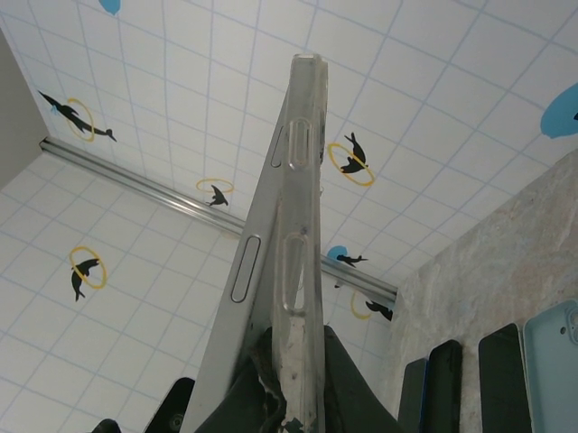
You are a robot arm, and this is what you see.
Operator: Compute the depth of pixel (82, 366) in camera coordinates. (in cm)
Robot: Pixel (82, 366) sits about 67.3cm away.
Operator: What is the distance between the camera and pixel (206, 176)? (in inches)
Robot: Its depth is about 31.1in.
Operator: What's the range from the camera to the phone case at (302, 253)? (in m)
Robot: Approximately 0.079m.
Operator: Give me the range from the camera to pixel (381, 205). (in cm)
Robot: It's roughly 67.0cm from the lens.
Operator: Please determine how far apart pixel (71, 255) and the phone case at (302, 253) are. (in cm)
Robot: Estimated: 85.1cm.
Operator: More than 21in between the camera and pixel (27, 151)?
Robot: Yes.
